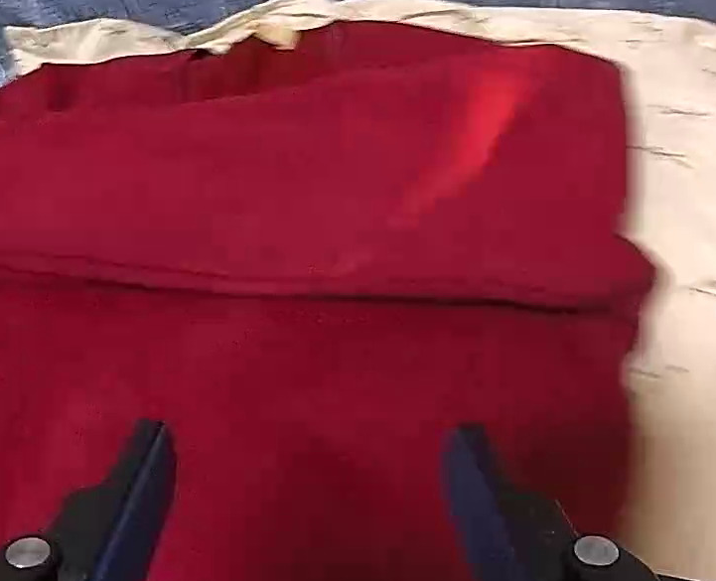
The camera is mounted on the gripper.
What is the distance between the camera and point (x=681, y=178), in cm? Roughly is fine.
About 23 centimetres

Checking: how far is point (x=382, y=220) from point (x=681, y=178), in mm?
About 134 millimetres

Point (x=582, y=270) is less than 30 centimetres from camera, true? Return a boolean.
True

